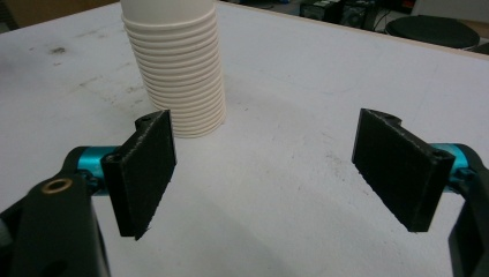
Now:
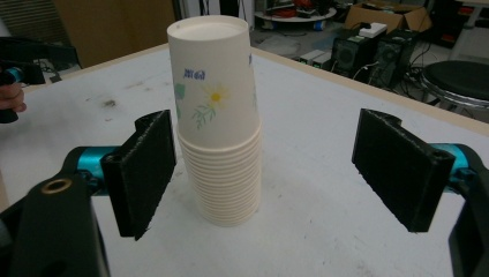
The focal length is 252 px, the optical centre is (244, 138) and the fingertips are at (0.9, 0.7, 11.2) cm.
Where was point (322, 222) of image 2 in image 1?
[290, 125]
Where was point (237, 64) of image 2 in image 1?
out of view
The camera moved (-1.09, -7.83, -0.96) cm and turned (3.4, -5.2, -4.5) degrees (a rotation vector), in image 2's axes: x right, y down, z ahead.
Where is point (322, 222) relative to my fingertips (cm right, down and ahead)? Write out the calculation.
Match in image 1: (290, 125)
Lens distortion: small
Corrected for the turn = (290, 125) rotated by (-3.4, 5.2, 4.5) degrees = (314, 144)
Disparity in y = 144 - 222 = -78 px
Pixels from centre = 144 - 138 = 6 px
Depth = (focal length * move down - pixels from centre * move ahead) / disparity = (252 * (-7.83) - 6 * (-0.96)) / (-78) = (-1973.16 - (-5.76)) / (-78) = -1967.4 / (-78) = 25.2 cm
Right of the camera = (x - centre x) * depth / focal length = (322 - 244) * 25.2 / 252 = 7.8 cm
Down from the camera = (y - centre y) * depth / focal length = (222 - 138) * 25.2 / 252 = 8.4 cm
Offset = (right, down, depth) - fingertips = (7.8, 8.4, 25.2) - (0.9, 0.7, 11.2) = (6.9, 7.7, 14.0) cm
Between the fingers? no
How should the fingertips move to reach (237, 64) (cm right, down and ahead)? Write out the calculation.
Match in image 1: out of view, so can't triangulate
Depth by eye ~ 15.8 cm
Right of the camera = (x - centre x) * depth / focal length = (237 - 244) * 15.8 / 252 = -0.4 cm
Down from the camera = (y - centre y) * depth / focal length = (64 - 138) * 15.8 / 252 = -4.6 cm
Offset = (right, down, depth) - fingertips = (-0.4, -4.6, 15.8) - (0.9, 0.7, 11.2) = (-1.3, -5.3, 4.6) cm
Between the fingers? no
